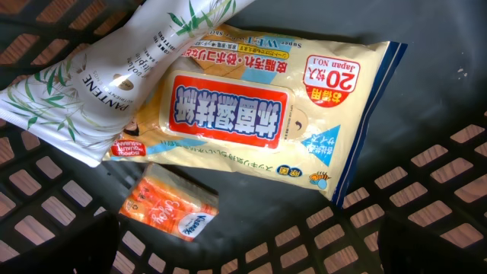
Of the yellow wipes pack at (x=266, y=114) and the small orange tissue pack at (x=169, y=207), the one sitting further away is the small orange tissue pack.
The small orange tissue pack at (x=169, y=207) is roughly 0.072 m across.
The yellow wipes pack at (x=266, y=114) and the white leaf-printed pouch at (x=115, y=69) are 0.099 m apart.
